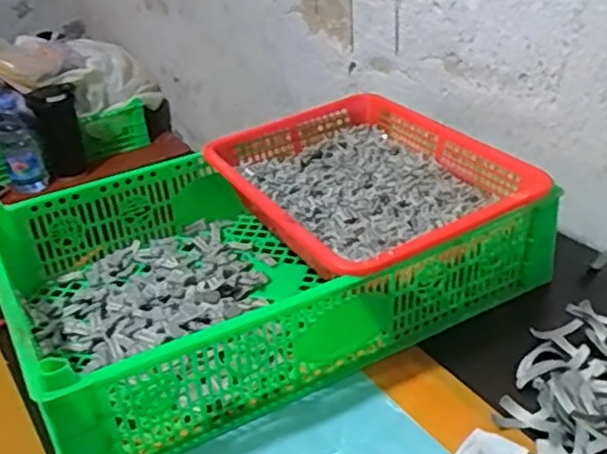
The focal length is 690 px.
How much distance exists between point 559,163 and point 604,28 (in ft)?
0.48

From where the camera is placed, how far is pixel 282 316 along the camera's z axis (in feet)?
1.67

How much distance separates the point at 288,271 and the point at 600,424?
1.024 ft

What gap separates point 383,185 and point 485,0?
0.23 meters

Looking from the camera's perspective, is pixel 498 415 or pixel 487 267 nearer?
pixel 498 415

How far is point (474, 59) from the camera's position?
773 millimetres

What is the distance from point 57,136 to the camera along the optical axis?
1407 millimetres

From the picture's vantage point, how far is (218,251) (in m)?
0.71

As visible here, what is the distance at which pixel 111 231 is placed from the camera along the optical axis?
0.70m

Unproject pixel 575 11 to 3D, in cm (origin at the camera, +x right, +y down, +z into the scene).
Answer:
(25.5, -20.3, 64.6)

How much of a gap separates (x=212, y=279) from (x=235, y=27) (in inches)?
27.72

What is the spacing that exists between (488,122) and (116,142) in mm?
966

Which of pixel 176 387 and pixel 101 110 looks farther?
pixel 101 110

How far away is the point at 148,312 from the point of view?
0.59 m

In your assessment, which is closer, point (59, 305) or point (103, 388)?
point (103, 388)

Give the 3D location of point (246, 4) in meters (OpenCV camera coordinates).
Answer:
(-0.094, -0.368, 1.132)

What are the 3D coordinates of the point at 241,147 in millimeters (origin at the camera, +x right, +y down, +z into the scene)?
(-68, -87, 747)

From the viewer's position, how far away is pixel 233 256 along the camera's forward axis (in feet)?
2.28

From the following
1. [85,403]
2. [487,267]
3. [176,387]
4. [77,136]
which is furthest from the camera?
[77,136]

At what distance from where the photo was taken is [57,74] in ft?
4.45

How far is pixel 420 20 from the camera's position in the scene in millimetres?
817

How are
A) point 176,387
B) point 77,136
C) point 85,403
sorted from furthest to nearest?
point 77,136 → point 176,387 → point 85,403

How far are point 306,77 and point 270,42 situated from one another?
0.10 m
